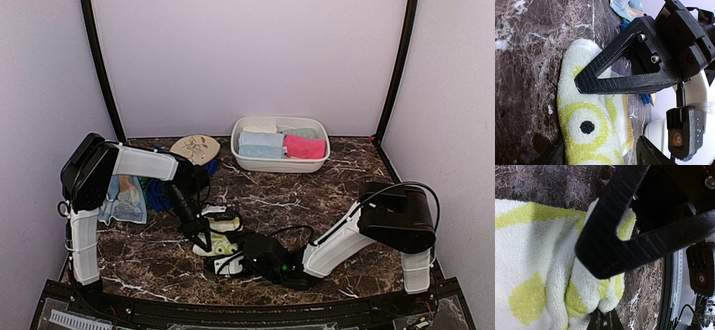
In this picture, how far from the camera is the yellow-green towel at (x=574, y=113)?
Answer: 3.1 inches
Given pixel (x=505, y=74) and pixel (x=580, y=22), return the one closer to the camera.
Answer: pixel (x=505, y=74)
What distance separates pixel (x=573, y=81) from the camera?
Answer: 3.5 inches
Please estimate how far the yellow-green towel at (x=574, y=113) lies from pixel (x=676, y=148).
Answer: 4.1 inches
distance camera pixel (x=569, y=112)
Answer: 3.2 inches
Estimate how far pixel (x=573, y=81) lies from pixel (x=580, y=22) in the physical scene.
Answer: 3.6 inches
